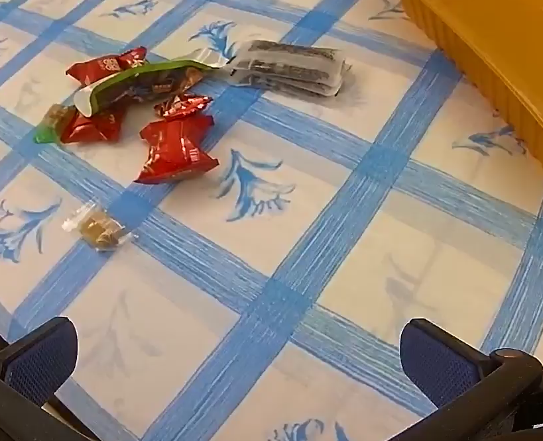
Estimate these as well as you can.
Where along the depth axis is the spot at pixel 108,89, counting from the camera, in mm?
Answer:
312 mm
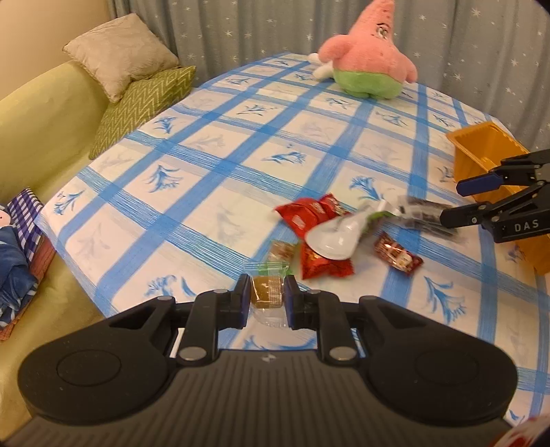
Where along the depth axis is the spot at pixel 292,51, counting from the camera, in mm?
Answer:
785 mm
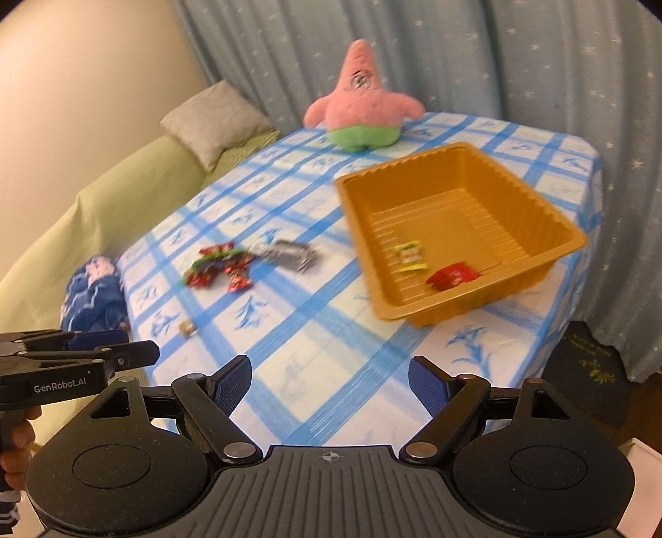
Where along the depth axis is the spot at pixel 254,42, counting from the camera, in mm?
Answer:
1102 mm
